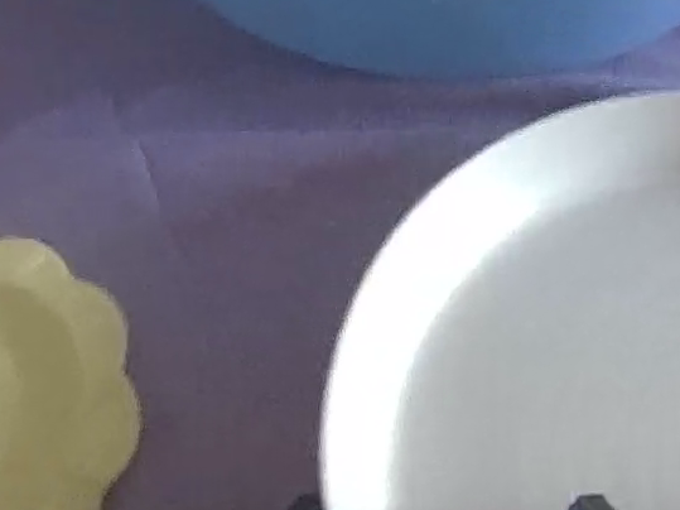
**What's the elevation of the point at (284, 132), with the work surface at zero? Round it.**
Measured up from the work surface, the point at (284, 132) is at 0cm.

